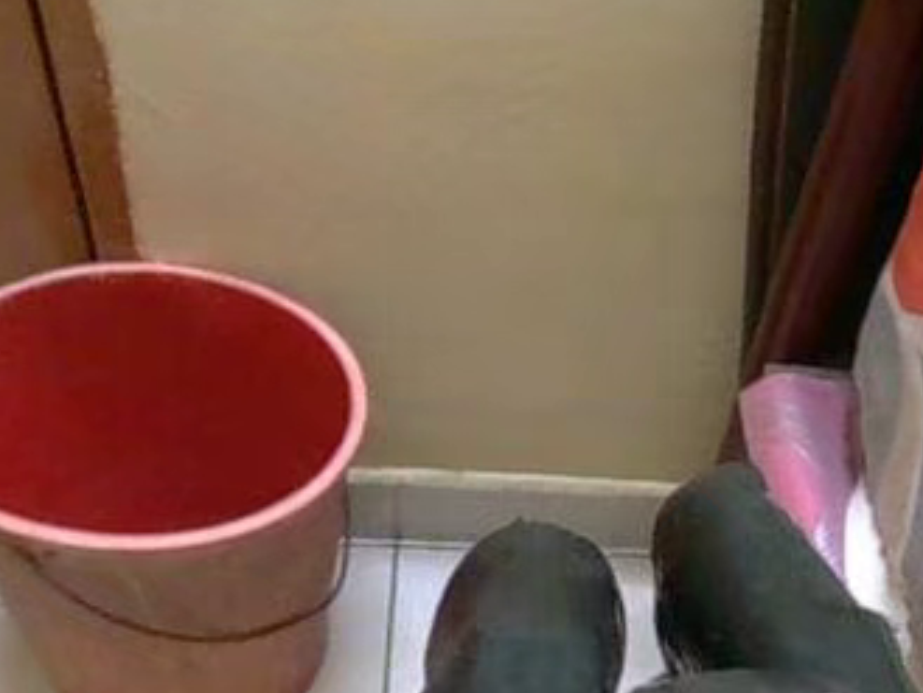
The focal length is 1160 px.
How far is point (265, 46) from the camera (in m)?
0.721
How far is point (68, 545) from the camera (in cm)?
66.6
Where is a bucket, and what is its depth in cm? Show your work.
Pixel: (133, 433)
Edges: (36, 278), (312, 680)
Size in pixels = √((312 − 36)² + (680 − 278)²) = 488 px
Real size ≈ 34.6 cm
Depth = focal length × real size ÷ size in pixels = 1160 × 34.6 ÷ 488 = 82.2 cm
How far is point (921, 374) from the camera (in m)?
0.585
